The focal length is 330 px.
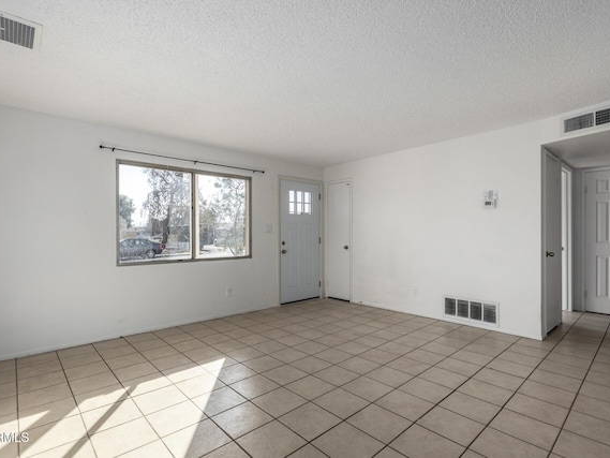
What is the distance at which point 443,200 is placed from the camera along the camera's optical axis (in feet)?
15.3

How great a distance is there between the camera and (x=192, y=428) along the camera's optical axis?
2.11 meters

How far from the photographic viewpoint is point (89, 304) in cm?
365

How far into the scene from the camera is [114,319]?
383 cm

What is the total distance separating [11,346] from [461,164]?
5.59 meters

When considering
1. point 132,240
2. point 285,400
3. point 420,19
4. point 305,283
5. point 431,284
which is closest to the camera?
point 420,19

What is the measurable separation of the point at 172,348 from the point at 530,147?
4.66 metres

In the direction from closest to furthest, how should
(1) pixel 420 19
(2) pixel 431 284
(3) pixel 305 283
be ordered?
1. (1) pixel 420 19
2. (2) pixel 431 284
3. (3) pixel 305 283

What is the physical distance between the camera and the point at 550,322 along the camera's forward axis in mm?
4169

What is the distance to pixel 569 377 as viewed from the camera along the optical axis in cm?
288

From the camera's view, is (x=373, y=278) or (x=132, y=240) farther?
(x=373, y=278)

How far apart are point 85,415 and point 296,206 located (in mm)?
4256

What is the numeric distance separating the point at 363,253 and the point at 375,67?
11.7 ft

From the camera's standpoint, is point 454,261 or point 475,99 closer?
point 475,99

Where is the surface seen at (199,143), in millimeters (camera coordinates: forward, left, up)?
(4564, 1487, 1211)

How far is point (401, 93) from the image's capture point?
3007mm

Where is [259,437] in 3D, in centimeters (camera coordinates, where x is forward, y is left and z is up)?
(202, 28, -129)

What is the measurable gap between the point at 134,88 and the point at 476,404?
3.75 meters

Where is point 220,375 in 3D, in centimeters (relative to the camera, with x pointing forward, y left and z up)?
(286, 75, -130)

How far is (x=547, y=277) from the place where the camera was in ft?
13.2

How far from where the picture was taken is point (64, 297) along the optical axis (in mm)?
3490

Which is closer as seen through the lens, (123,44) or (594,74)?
(123,44)

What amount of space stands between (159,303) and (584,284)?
635 centimetres
